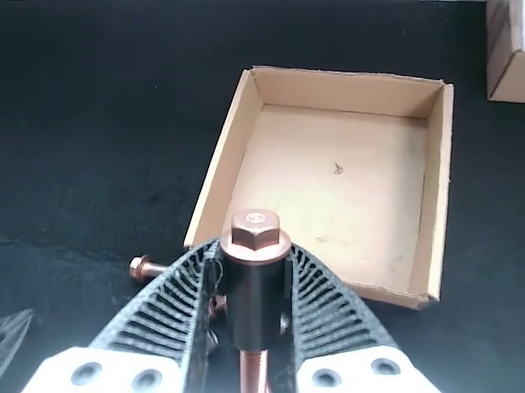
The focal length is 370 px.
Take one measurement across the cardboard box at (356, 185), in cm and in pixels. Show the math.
True span ~ 15.6 cm
Opposite edges: (209, 166), (447, 197)
Span in pixels = sqrt((447 - 209)**2 + (197 - 166)**2) = 240 px
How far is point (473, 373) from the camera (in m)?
0.22
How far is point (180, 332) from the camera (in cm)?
8.7
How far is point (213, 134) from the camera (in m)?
0.32
